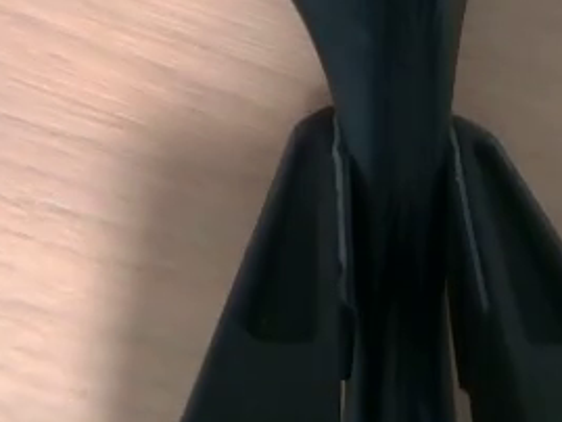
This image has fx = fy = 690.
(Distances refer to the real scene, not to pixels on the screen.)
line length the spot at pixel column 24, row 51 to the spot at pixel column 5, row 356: 0.07 m
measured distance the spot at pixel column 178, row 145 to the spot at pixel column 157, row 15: 0.03 m
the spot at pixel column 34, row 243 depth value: 0.15 m
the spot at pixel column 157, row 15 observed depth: 0.16 m
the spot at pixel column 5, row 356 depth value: 0.15 m
